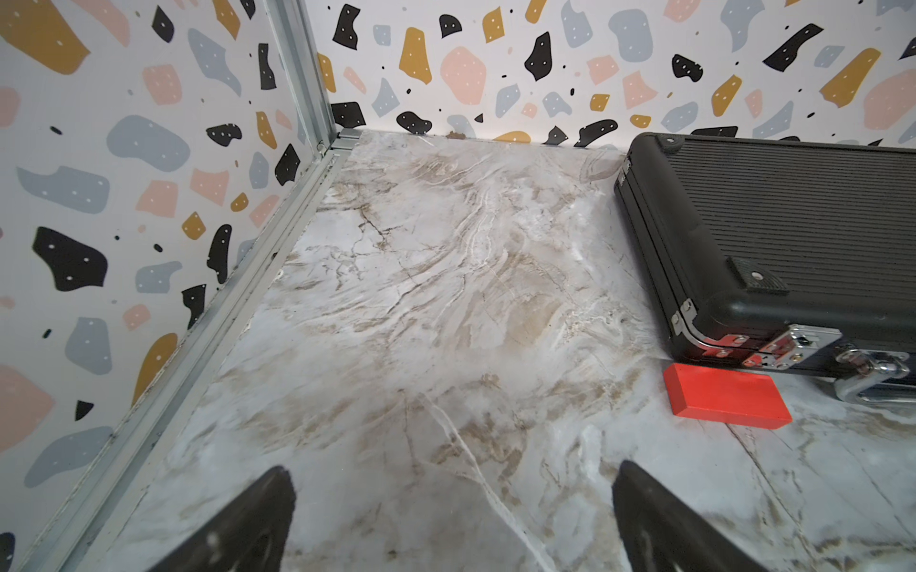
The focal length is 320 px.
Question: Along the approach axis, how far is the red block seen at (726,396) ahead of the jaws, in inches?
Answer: About 3.5 in.

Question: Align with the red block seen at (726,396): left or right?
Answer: My answer: right.

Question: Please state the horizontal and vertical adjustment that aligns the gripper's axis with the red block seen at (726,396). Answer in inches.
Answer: The gripper should go 6.7 in to the right and 2.1 in down.

